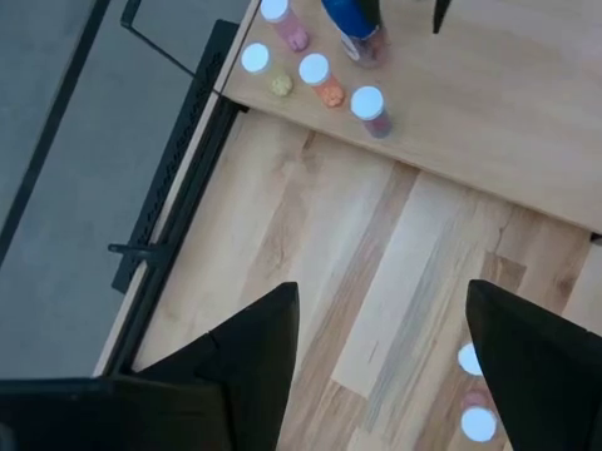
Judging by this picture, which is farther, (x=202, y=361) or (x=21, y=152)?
(x=21, y=152)

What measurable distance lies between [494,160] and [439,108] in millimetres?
70

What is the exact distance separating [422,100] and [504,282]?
0.189 metres

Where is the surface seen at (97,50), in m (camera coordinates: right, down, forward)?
(-0.832, -0.721, 1.768)

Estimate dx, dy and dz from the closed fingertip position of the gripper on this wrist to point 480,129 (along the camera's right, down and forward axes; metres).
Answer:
(0.139, -0.106, 0.241)

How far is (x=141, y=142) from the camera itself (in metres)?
1.641

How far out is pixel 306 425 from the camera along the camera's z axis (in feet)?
1.382

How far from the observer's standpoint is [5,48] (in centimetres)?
195.2

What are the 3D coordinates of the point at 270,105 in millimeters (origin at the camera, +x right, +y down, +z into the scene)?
(-30, -124, 427)

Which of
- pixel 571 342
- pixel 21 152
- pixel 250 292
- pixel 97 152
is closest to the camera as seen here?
pixel 571 342

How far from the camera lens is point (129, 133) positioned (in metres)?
1.665

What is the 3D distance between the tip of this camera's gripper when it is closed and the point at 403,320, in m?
0.310

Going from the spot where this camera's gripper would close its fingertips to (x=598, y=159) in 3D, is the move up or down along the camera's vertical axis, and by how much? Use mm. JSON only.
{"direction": "up", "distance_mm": 75}

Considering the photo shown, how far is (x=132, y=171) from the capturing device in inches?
64.63

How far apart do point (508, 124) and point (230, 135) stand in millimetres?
306

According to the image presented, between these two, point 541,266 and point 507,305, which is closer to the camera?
point 507,305

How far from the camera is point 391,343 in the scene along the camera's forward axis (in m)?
0.399

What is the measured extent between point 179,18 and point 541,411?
6.084 feet

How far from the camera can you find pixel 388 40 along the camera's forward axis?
1.268 ft

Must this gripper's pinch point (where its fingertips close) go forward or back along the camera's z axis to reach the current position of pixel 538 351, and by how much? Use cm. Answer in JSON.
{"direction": "back", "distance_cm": 4.0}

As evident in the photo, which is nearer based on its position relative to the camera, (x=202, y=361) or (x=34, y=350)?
(x=202, y=361)

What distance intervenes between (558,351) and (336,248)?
36.8 centimetres

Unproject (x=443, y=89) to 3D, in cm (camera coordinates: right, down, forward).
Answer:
(13.2, -12.6, 36.5)

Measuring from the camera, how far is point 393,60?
38.5 cm

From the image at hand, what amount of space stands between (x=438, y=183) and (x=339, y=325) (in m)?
0.178

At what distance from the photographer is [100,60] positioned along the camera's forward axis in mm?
1755

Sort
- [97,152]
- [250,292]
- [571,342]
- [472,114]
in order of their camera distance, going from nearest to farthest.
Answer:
[571,342] < [472,114] < [250,292] < [97,152]
